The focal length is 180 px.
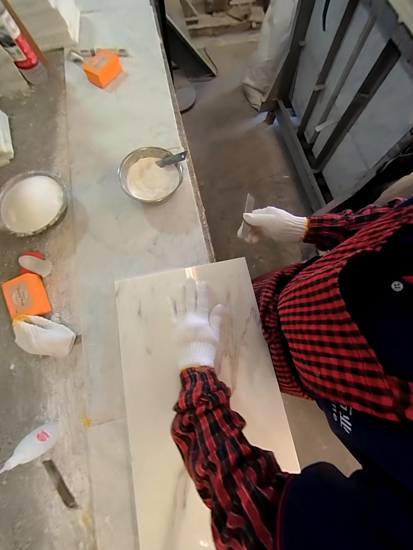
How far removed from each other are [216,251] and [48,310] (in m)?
1.009

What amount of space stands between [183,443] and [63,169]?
0.680m

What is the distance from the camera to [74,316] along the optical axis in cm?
39.0

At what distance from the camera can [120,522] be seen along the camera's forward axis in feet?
1.011

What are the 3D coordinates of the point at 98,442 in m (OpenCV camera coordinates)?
(-0.208, 0.323, 0.339)

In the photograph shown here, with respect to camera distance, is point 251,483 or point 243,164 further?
point 243,164

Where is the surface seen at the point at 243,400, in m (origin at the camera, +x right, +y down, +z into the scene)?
(0.074, 0.247, 0.346)

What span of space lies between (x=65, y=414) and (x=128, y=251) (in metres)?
0.355

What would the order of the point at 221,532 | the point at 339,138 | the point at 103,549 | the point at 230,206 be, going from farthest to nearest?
the point at 230,206 → the point at 339,138 → the point at 103,549 → the point at 221,532

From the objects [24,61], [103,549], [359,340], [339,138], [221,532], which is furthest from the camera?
[339,138]

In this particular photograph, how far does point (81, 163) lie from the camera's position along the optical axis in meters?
0.474

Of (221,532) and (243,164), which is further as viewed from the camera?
(243,164)

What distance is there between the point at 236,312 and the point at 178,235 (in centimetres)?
22.9

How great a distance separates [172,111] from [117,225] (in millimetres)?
385

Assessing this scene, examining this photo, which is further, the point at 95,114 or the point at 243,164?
the point at 243,164

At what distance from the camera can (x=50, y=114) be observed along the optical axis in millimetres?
516

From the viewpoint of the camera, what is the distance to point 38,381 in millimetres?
363

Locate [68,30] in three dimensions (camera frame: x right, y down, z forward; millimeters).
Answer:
(-429, -761, 546)

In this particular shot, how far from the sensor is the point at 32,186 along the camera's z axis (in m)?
0.410

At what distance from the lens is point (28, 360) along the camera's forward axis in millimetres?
372

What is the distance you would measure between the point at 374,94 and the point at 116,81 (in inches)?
41.59

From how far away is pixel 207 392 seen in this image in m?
0.263

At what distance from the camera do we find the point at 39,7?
51.0cm
